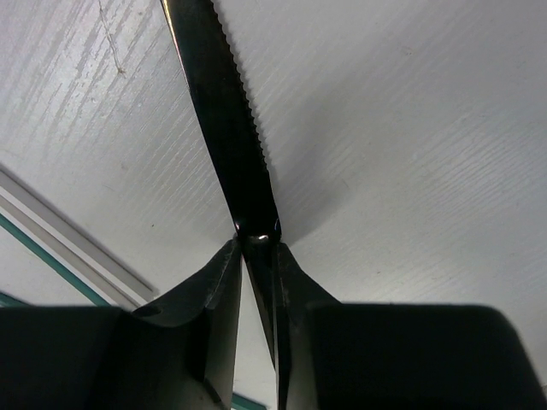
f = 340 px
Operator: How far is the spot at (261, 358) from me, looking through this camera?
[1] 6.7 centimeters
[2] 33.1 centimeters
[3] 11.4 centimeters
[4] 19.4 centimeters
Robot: [4]
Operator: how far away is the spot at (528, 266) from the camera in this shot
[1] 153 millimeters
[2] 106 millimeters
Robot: [1]
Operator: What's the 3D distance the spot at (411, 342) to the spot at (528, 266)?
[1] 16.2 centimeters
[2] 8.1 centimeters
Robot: [1]
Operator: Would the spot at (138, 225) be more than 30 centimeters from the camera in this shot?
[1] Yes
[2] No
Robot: [2]
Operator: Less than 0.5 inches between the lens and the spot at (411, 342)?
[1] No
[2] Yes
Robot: [1]
